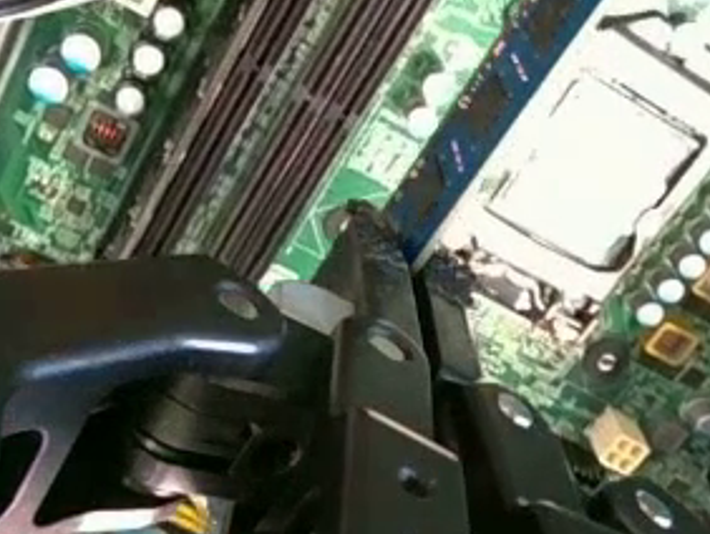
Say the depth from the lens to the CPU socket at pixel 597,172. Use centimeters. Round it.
Maybe 22 centimeters.
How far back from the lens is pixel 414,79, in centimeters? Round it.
The camera is 22 centimeters from pixel 414,79.
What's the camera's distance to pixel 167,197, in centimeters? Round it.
About 22 centimeters.
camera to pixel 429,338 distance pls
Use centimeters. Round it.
That's 14 centimeters.
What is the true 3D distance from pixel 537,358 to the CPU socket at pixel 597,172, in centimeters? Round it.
Around 5 centimeters.
